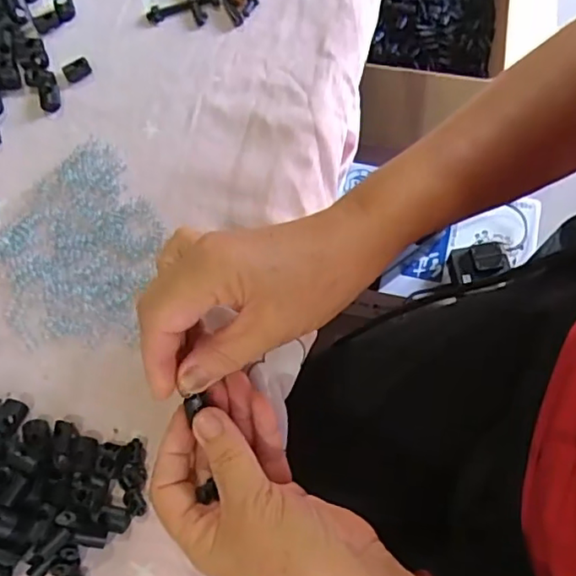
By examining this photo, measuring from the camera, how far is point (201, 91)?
0.452m

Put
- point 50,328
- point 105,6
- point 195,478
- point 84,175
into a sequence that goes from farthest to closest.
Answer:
point 105,6, point 84,175, point 50,328, point 195,478

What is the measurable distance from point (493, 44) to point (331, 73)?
679mm

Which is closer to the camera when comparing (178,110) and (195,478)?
(195,478)

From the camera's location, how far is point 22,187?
0.426 meters

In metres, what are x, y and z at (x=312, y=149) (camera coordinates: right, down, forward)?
(0.018, -0.099, 0.423)

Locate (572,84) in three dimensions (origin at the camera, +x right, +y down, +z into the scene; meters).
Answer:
(0.156, -0.111, 0.318)

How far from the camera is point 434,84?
0.868m

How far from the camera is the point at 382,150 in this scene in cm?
89.7

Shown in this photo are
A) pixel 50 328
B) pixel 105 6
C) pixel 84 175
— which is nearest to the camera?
pixel 50 328

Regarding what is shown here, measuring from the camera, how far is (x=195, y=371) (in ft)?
0.983

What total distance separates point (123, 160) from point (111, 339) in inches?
5.46

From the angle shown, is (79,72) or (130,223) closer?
(130,223)

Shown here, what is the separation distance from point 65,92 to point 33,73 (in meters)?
0.030

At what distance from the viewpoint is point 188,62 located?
465 mm

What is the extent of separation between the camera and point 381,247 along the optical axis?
29.2 cm

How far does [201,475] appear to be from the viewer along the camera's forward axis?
0.310 metres

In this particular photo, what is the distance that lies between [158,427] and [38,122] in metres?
0.256

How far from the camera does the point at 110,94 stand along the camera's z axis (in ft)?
1.513

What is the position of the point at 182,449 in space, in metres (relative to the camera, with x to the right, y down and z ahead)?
(-0.058, 0.090, 0.313)

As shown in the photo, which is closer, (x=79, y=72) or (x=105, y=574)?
(x=105, y=574)

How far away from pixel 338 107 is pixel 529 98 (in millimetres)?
160

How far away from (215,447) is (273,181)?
19.9 centimetres
